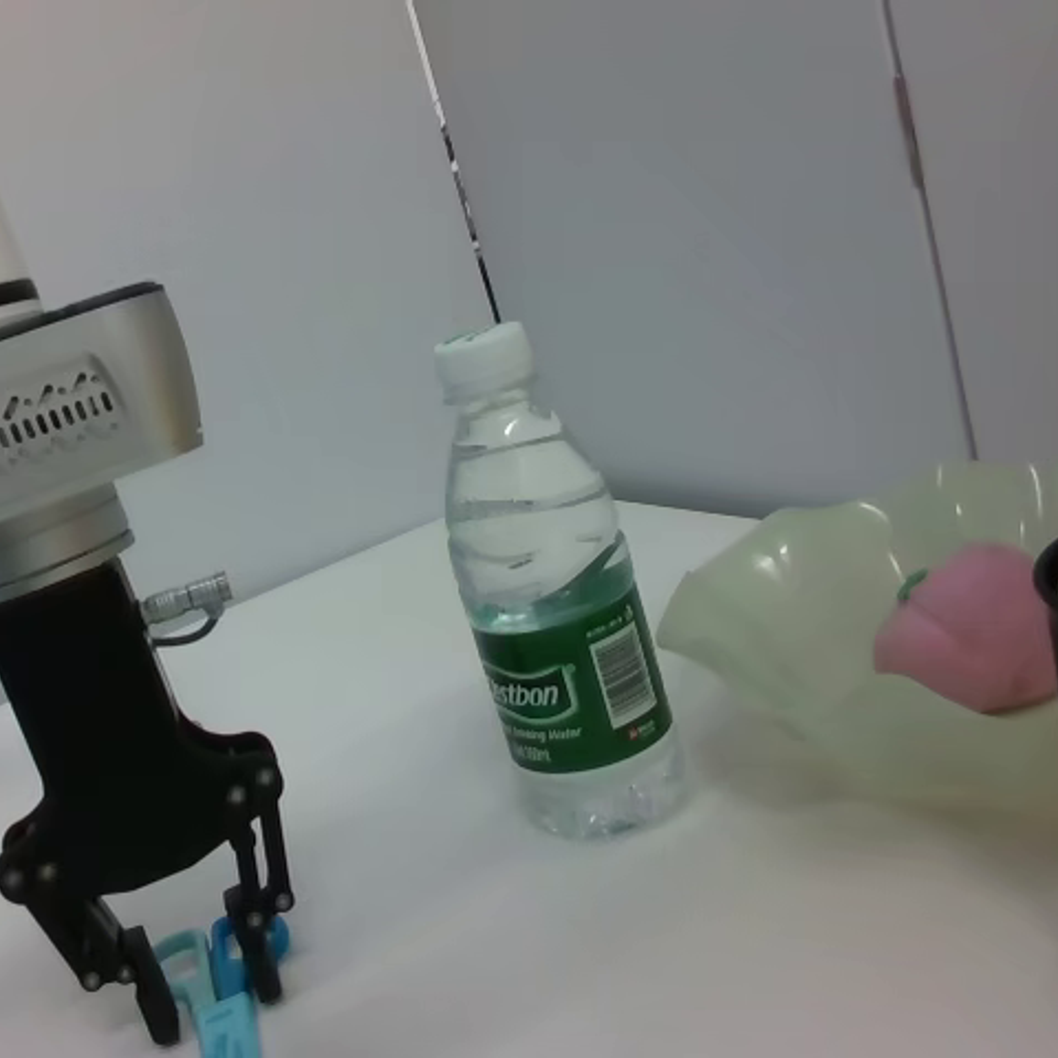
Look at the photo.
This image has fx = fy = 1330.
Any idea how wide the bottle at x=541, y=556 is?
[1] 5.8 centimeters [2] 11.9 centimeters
[1] 5.8 centimeters
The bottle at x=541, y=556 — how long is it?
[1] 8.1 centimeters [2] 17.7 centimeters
[2] 17.7 centimeters
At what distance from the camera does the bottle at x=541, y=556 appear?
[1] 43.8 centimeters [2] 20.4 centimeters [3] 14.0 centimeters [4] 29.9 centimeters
[1] 43.8 centimeters
